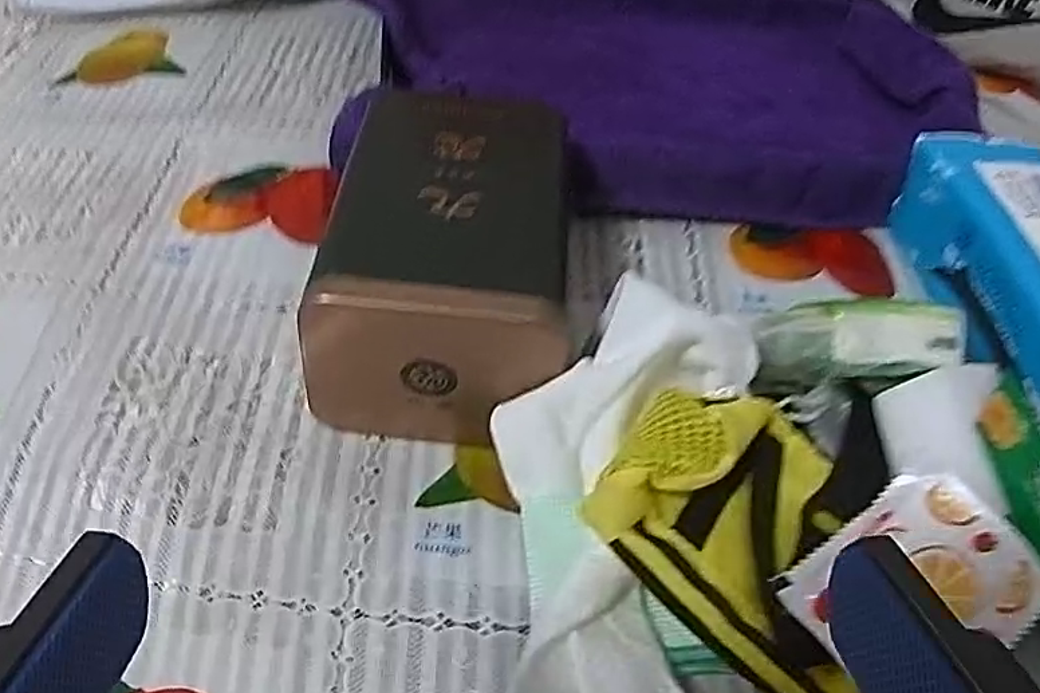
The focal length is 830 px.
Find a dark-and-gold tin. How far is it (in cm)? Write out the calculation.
Location: (436, 262)
Edges: (314, 256), (567, 280)
Apparent size = sqrt((567 - 314)^2 + (280 - 256)^2) = 254 px
True size: about 7.6 cm
Distance from the camera = focal length * true size / apparent size = 830 * 7.6 / 254 = 24.8 cm
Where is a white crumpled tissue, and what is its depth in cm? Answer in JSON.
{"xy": [610, 436], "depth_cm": 23.7}
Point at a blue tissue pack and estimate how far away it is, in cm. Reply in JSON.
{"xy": [1039, 288], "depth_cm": 27.0}
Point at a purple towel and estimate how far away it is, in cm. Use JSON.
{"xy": [664, 74], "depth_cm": 45.5}
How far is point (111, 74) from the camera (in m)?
0.425
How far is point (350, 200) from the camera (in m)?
0.264
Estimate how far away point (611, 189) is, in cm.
34.6
